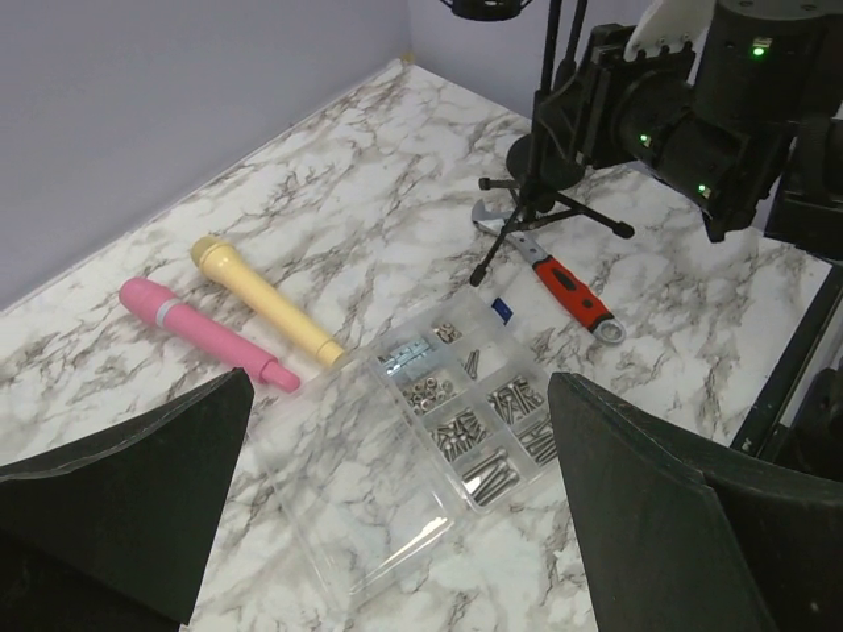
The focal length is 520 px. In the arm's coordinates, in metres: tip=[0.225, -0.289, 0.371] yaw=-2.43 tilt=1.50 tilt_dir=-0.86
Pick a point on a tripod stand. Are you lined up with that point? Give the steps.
Tripod stand: at (534, 194)
Spot straight below the gripper: (426, 588)
Offset right in the picture ~ 0.118 m
Offset up in the picture ~ 0.354 m
Picture right, in the arm's axes = (cos(yaw), sin(yaw)) = (cos(-2.43), sin(-2.43)) = (-0.757, -0.653)
Picture up, in the arm's axes = (-sin(yaw), cos(yaw)) = (0.653, -0.757)
Move = offset right * picture right + offset up * picture up = 0.118 * (-0.757, -0.653) + 0.354 * (0.653, -0.757) = (0.142, -0.345) m
Goal = tip + move = (0.225, -0.289) + (0.142, -0.345) = (0.367, -0.634) m
Distance to move = sqrt(0.142**2 + (-0.345)**2) = 0.373 m
Lined up (within 0.02 m)? 0.373 >= 0.02, so no
